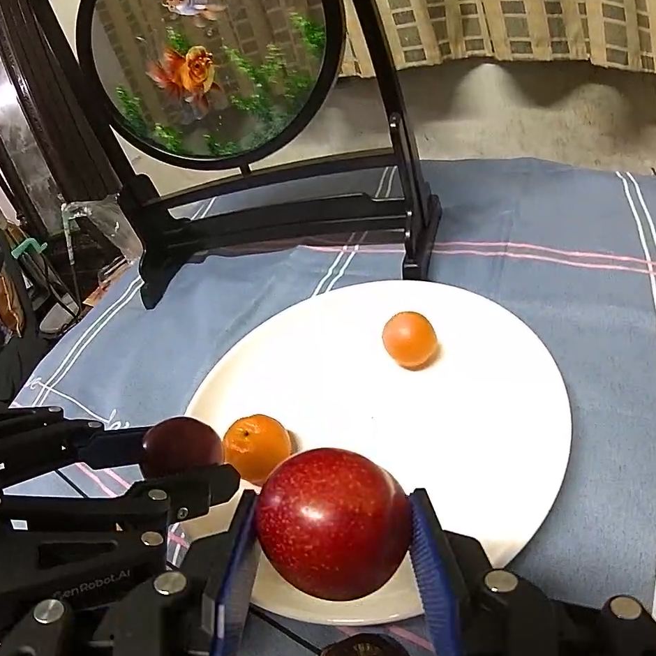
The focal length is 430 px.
Input: Jaw opening for the bright red plum at column 333, row 520? In mm, please. Leave out the unit.
Output: 41
Input: What's the distance from my viewpoint to the bright red plum at column 333, row 520? In mm, please. Leave out the unit.
Output: 96
